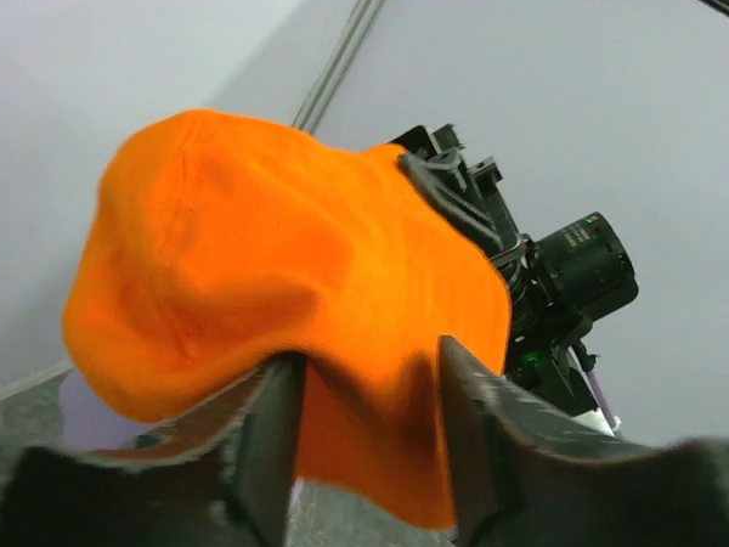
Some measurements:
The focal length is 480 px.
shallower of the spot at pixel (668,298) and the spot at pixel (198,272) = the spot at pixel (198,272)
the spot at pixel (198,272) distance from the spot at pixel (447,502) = 98 millimetres
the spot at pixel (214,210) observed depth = 127 millimetres
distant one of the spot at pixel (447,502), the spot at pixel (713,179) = the spot at pixel (713,179)
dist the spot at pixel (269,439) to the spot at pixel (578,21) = 792 millimetres
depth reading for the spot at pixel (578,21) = 688 millimetres
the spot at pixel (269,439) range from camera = 97 millimetres
